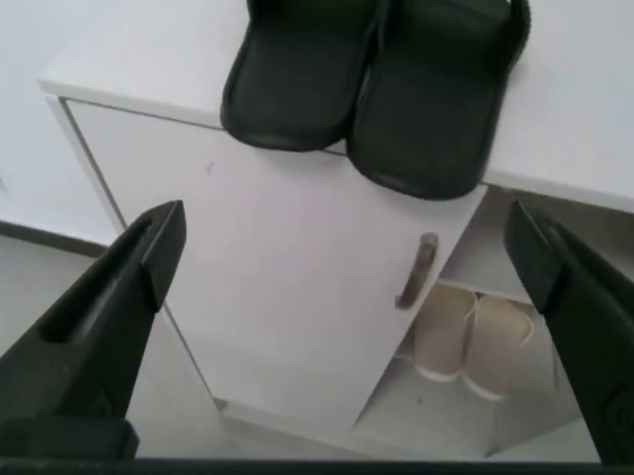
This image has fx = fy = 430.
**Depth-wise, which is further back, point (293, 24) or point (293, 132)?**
point (293, 24)

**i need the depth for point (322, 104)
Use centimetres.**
around 26.8 cm

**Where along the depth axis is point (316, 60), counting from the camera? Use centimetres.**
around 28.7 cm

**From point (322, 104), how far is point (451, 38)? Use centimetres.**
around 11.1 cm

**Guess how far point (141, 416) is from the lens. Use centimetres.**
around 92.6 cm

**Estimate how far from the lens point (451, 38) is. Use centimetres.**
around 30.0 cm

